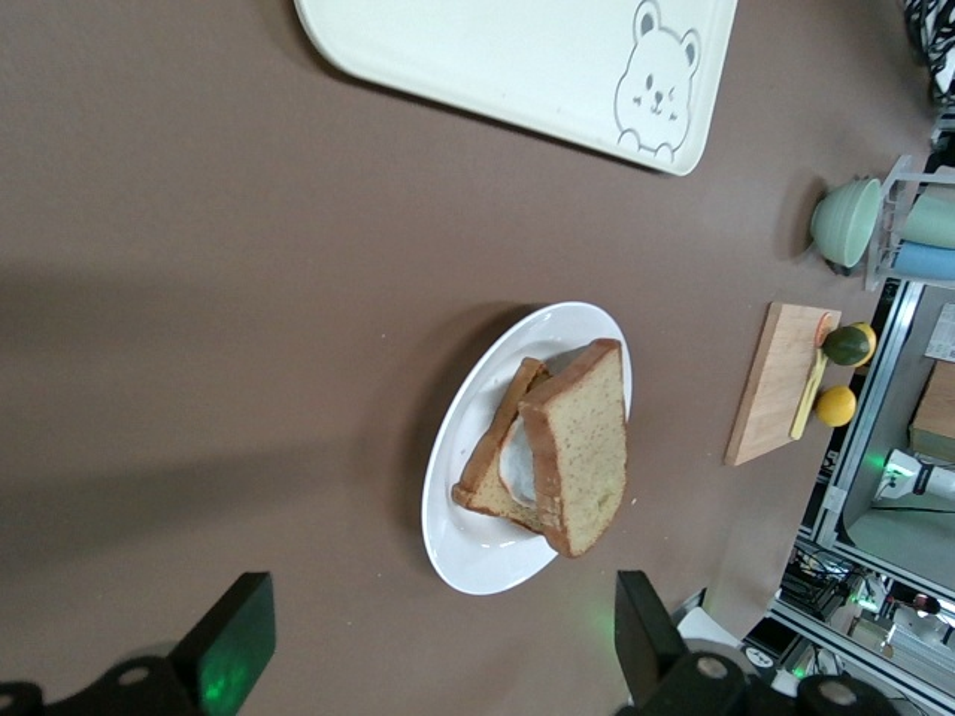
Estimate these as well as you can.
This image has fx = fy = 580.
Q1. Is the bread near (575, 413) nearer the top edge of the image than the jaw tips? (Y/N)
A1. Y

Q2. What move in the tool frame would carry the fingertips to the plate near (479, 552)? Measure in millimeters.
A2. 8 mm to the right, 98 mm down, 251 mm forward

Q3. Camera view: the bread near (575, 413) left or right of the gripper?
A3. Right

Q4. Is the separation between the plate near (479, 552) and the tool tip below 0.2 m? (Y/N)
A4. N

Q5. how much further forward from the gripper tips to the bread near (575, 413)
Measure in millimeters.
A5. 222 mm

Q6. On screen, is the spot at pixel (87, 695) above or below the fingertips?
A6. Below

